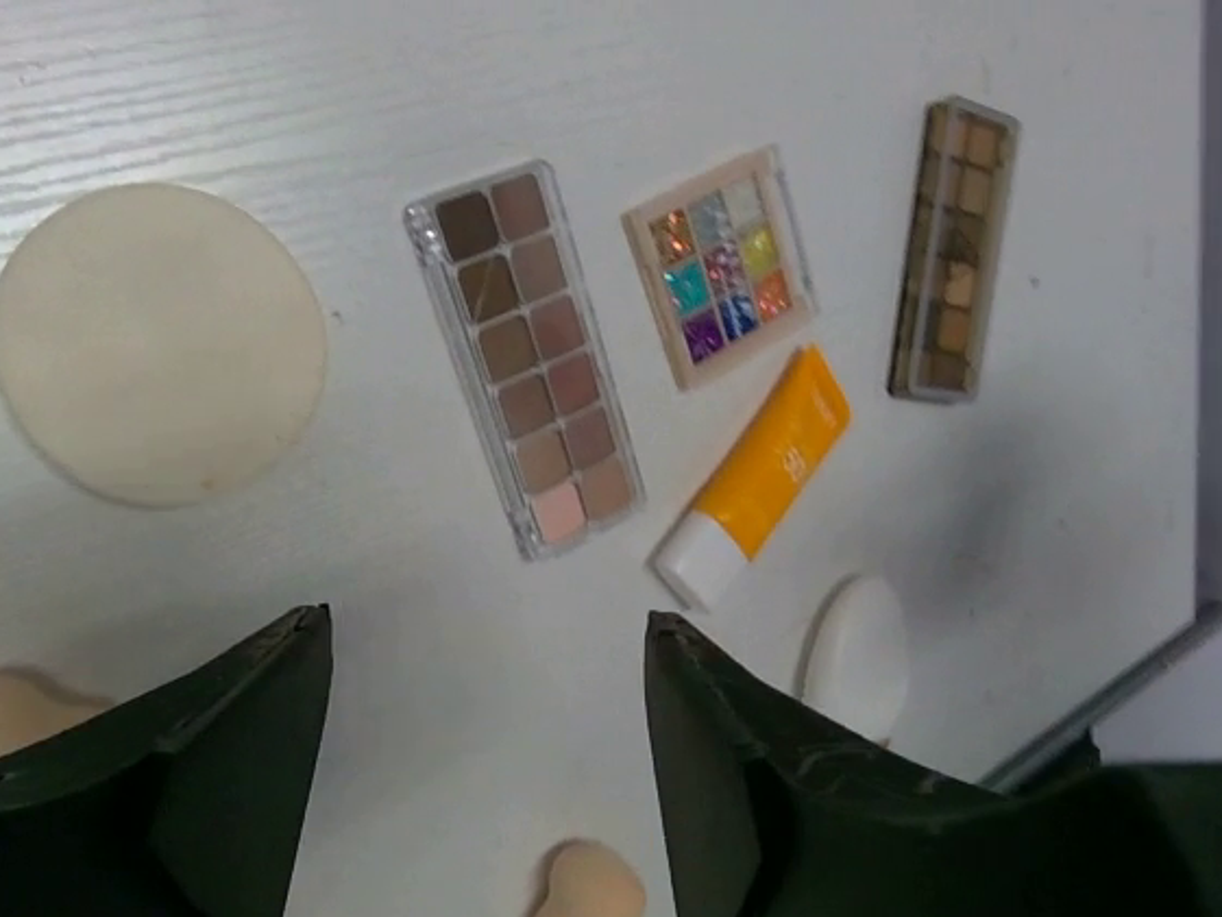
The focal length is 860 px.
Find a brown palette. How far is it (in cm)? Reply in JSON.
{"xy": [491, 238], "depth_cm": 28.3}
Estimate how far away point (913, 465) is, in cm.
41.0
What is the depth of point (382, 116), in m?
0.262
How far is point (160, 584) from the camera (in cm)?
25.6
